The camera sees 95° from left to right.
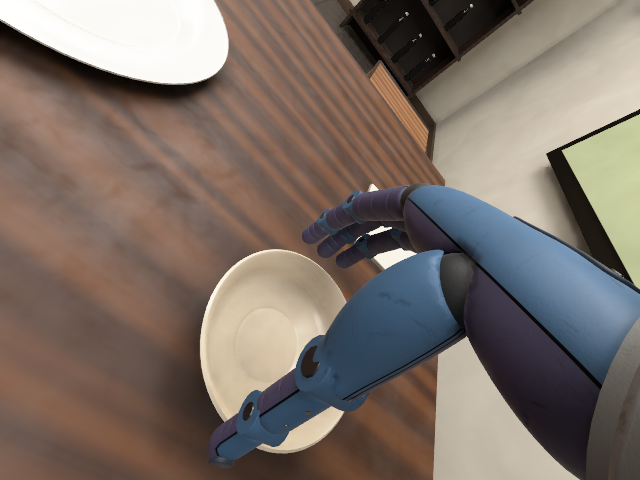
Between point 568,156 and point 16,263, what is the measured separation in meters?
2.159

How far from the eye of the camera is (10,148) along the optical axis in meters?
0.193

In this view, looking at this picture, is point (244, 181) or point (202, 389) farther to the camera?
point (244, 181)

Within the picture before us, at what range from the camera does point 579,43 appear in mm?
2564

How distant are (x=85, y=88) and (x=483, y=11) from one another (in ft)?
11.960

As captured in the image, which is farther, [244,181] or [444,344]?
[244,181]

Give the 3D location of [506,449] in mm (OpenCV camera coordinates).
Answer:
(652, 733, 1026)

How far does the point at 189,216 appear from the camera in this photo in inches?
10.24

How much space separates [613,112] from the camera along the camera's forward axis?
1740mm

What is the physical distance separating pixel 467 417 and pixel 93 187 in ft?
4.730

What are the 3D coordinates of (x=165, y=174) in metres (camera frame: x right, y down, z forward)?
(-0.137, -0.058, 0.259)

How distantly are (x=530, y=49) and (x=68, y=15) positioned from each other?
3.979m

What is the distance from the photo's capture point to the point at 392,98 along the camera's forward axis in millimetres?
1130

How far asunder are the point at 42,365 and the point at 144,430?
0.071 metres

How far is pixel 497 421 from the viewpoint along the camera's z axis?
3.610 ft

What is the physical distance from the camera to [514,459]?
99.3 centimetres

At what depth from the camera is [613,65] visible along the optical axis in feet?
6.675

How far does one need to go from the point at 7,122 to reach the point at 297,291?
24.7cm

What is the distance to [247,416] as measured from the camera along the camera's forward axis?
0.117 m

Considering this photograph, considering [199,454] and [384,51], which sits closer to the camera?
[199,454]

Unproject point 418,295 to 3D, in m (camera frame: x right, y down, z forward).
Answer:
(0.028, 0.016, 0.082)

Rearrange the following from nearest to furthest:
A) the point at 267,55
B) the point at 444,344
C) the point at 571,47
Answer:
the point at 444,344 < the point at 267,55 < the point at 571,47

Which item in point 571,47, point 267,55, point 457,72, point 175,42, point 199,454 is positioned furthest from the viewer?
point 457,72
